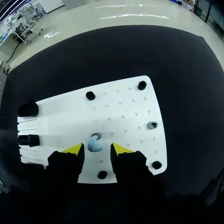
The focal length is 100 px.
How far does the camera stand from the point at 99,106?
0.489ft

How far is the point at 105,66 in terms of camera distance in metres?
0.167

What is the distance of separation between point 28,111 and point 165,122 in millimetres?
238

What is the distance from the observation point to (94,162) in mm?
133

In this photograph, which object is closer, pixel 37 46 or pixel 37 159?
pixel 37 159

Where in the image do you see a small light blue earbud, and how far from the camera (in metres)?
(95,144), 0.108 metres

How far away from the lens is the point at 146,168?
69 millimetres

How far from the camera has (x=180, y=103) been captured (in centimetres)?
14.3

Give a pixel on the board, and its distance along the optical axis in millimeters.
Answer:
(115, 105), 147 millimeters

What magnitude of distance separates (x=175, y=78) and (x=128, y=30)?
0.169 m

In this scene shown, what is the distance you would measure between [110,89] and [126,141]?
3.22 inches

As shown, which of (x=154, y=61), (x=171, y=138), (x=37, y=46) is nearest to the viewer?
(x=171, y=138)

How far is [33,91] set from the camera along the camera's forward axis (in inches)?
6.82

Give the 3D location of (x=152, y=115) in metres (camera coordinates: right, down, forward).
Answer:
(0.062, 0.005, 0.140)

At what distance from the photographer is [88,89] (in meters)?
0.156

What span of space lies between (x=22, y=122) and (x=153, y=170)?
0.275m

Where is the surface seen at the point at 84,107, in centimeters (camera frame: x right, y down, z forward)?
(-4.3, -0.8, 15.1)

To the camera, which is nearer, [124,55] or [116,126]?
[116,126]

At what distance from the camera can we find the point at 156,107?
142 millimetres
